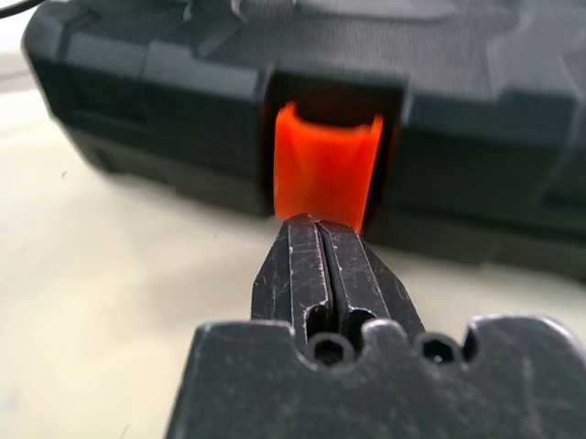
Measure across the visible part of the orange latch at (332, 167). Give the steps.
Physical size ≈ 2.6 cm
Edge pixels: (275, 159), (371, 174)
Apparent size = √((371 - 275)² + (174 - 159)²) = 97 px
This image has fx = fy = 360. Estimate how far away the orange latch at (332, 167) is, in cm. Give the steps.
Depth = focal length × physical size / apparent size = 360 × 2.6 / 97 = 9.6 cm
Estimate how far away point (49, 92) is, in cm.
12.0
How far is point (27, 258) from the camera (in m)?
0.132
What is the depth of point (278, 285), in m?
0.066
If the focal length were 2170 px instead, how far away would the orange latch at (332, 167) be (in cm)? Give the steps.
Depth = focal length × physical size / apparent size = 2170 × 2.6 / 97 = 58.2 cm
